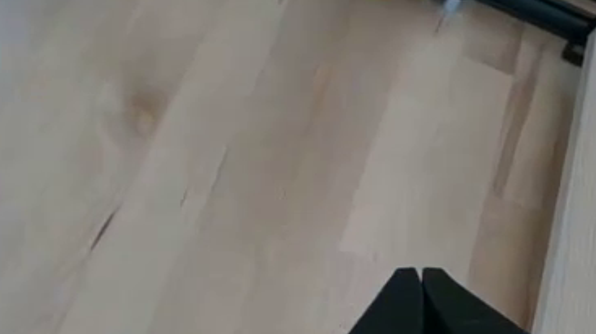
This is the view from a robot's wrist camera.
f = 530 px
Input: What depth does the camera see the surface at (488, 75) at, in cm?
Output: 42.1 centimeters
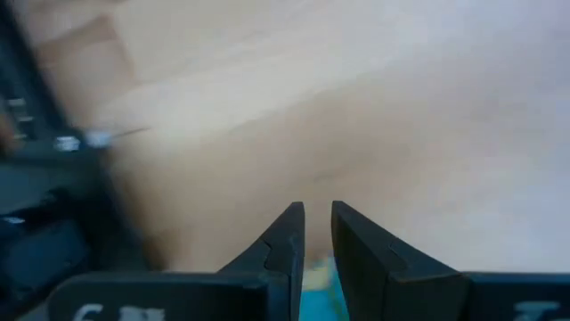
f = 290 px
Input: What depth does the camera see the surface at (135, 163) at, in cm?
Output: 19.6 centimeters
